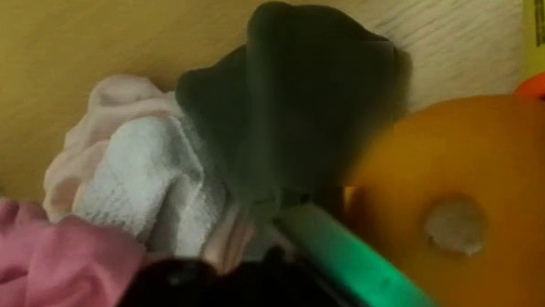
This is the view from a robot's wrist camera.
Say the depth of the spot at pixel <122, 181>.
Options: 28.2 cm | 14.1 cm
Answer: 28.2 cm
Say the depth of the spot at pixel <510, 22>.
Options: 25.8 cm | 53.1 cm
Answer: 25.8 cm
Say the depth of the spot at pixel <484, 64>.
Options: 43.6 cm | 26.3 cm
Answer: 26.3 cm
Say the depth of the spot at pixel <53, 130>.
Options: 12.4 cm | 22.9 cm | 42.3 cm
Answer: 42.3 cm
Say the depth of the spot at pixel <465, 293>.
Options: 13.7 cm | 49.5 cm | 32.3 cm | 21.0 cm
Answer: 13.7 cm
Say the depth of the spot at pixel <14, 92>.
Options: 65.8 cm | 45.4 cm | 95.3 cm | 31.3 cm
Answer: 45.4 cm
